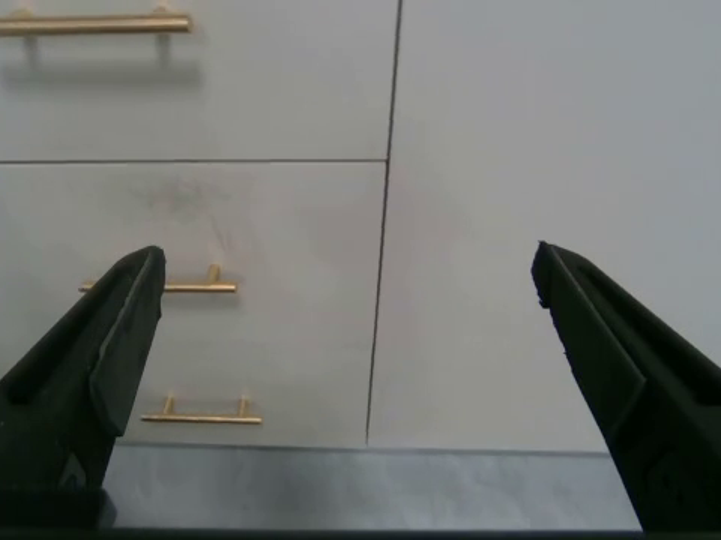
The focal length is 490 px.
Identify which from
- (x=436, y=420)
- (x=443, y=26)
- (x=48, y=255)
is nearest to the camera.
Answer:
(x=443, y=26)

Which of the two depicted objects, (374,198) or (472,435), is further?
(472,435)

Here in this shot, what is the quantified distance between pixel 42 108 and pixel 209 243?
16.6cm

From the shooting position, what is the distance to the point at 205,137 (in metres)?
0.37

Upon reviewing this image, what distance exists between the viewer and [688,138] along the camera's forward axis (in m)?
0.38

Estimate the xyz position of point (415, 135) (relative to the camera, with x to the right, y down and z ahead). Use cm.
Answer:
(4.0, -10.1, 37.3)

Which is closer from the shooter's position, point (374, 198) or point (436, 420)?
point (374, 198)

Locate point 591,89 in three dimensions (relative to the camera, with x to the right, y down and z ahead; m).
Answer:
(0.158, -0.125, 0.352)

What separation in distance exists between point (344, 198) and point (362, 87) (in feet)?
0.31

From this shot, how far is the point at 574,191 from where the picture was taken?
0.41m

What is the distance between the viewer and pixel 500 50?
0.33 metres

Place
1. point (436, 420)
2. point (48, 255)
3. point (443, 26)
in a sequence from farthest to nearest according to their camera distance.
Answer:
point (436, 420)
point (48, 255)
point (443, 26)

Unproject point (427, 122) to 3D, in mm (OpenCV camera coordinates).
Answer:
(48, -109, 366)

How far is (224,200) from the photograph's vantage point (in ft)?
1.33

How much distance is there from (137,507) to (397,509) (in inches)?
15.29

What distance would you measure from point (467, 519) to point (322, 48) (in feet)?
2.13

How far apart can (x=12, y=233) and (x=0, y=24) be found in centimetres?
20.7

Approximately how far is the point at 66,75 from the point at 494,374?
0.52m

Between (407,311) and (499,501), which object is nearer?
(407,311)

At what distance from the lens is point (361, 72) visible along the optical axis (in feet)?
1.11

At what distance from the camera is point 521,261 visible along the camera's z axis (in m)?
0.46

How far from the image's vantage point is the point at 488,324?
52.4 centimetres

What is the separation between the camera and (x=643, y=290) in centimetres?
49.4
